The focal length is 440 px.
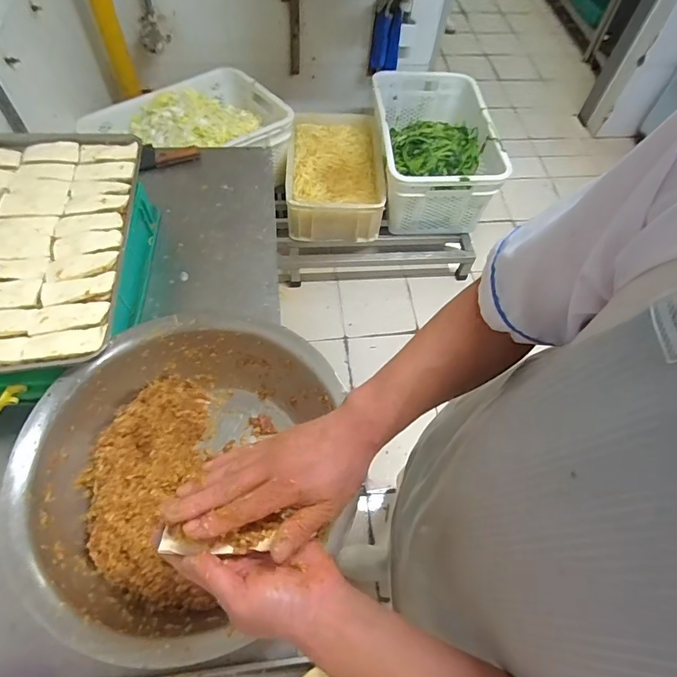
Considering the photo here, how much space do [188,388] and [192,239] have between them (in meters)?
0.384

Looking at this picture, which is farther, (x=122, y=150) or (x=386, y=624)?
(x=122, y=150)

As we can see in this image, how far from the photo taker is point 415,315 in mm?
1765

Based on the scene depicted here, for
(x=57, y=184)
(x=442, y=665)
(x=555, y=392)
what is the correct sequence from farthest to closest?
(x=57, y=184) > (x=442, y=665) > (x=555, y=392)

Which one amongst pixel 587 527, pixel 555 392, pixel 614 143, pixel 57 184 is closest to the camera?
pixel 587 527

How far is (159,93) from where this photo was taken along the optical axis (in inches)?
67.00

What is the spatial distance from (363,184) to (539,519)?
1627 mm

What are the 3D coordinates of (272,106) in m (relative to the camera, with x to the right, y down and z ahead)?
(-0.256, -0.905, 1.720)

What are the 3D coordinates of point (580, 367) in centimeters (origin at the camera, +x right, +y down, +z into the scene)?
(16.3, 2.0, 29.6)

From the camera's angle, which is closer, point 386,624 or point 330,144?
point 386,624

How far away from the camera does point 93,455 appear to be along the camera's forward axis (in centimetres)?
70.5

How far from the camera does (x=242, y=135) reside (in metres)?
1.632

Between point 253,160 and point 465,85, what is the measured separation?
1284 mm

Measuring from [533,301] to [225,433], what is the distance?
1.906 ft

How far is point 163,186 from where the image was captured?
3.471ft

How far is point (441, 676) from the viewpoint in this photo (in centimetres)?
35.7

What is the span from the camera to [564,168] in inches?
87.32

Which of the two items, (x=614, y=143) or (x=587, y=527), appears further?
(x=614, y=143)

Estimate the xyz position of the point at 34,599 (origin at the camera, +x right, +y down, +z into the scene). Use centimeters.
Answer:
(-36.0, 30.8, 53.2)

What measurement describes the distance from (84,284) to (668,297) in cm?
78.3

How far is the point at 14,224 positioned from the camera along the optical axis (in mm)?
797

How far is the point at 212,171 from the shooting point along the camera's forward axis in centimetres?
110.2

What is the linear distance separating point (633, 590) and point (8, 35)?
1.864 m
